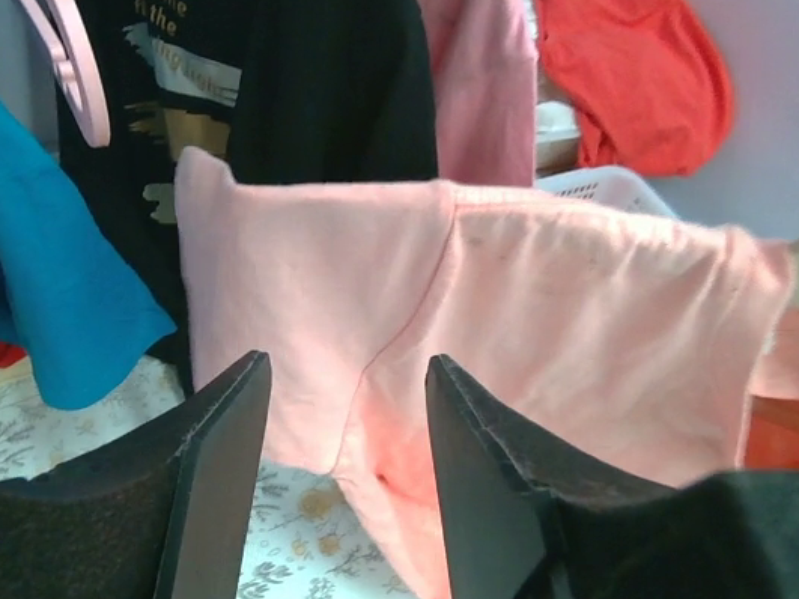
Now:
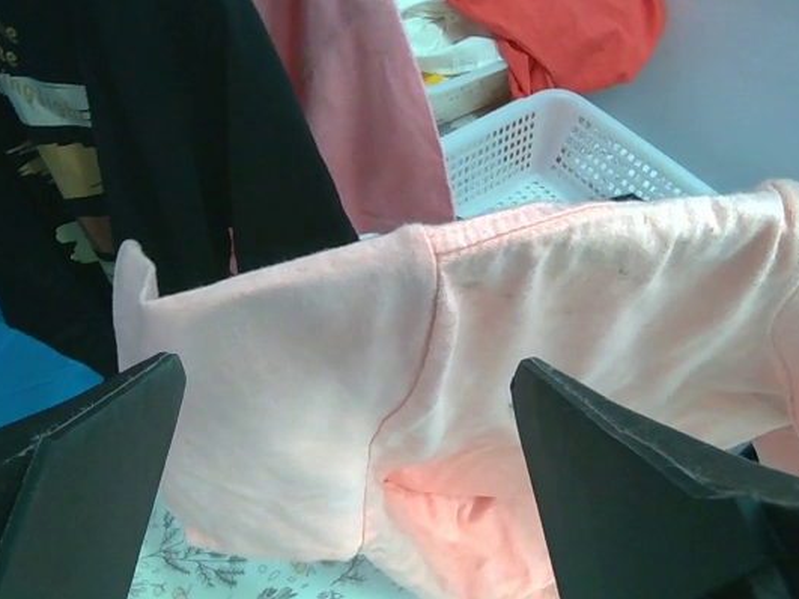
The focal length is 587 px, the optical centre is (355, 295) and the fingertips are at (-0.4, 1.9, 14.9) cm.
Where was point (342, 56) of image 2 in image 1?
[471, 98]
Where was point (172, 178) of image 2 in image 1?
[297, 168]
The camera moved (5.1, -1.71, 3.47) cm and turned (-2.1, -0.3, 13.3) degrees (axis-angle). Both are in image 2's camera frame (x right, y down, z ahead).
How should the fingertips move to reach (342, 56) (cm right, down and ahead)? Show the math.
Same point in image 1: (471, 98)
Lens distortion: small
Corrected for the turn = (471, 98) rotated by (2.1, 0.3, -13.3) degrees = (424, 52)
Disparity in x = 424 − 342 = 82 px
Pixels from centre = 424 − 355 = 69 px
Depth = (focal length × move right − pixels from centre × move ahead) ÷ disparity = (587 × 5.1 − 69 × 3.47) ÷ 82 = (2993.7 − 239.43) ÷ 82 = 2754.27 ÷ 82 = 33.6 cm
Right of the camera ≈ -0.8 cm
Down from the camera ≈ -13.8 cm
From the fingertips = (right, down, depth) − fingertips = (-0.8, -13.8, 33.6) − (-0.4, 1.9, 14.9) = (-0.4, -15.7, 18.7) cm
Between the fingers? no
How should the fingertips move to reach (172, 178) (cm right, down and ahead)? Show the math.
Same point in image 1: (297, 168)
Lens distortion: small
Corrected for the turn = (297, 168) rotated by (2.1, 0.3, -13.3) degrees = (269, 162)
Disparity in x = 269 − 172 = 97 px
Pixels from centre = 269 − 355 = -86 px
Depth = (focal length × move right − pixels from centre × move ahead) ÷ disparity = (587 × 5.1 − (-86) × 3.47) ÷ 97 = (2993.7 − (-298.42)) ÷ 97 = 3292.12 ÷ 97 = 33.9 cm
Right of the camera = (x − centre x) × depth ÷ focal length = (172 − 355) × 33.9 ÷ 587 = -10.6 cm
Down from the camera = (y − centre y) × depth ÷ focal length = (178 − 295) × 33.9 ÷ 587 = -6.8 cm
From the fingertips = (right, down, depth) − fingertips = (-10.6, -6.8, 33.9) − (-0.4, 1.9, 14.9) = (-10.2, -8.7, 19.0) cm
Between the fingers? no
